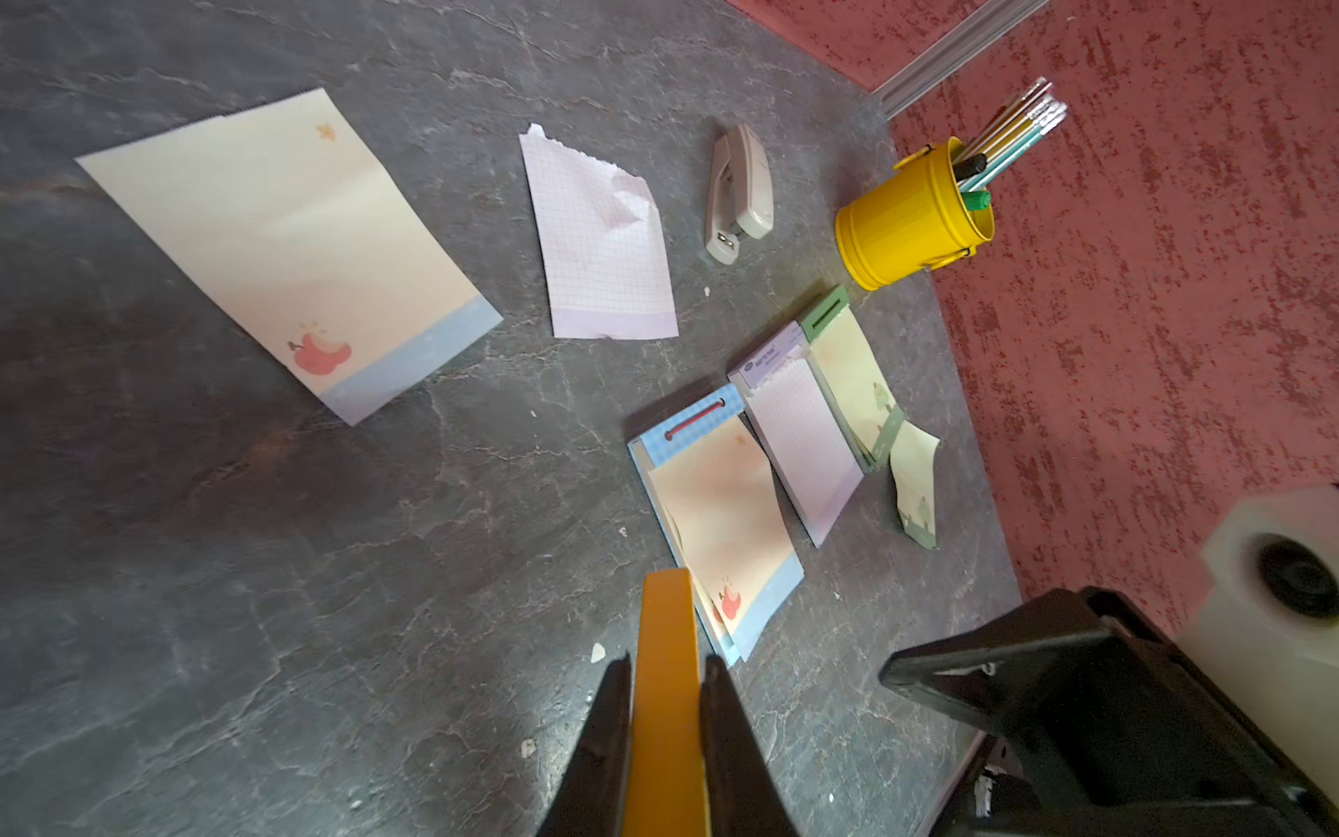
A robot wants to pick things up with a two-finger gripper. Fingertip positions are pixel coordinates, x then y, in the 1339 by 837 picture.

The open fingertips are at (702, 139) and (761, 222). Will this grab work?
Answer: Yes

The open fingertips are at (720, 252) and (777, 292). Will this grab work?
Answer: No

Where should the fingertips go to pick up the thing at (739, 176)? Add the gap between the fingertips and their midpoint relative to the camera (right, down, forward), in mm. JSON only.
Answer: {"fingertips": [[699, 214], [759, 258]], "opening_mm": 65, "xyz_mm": [51, -128, 362]}

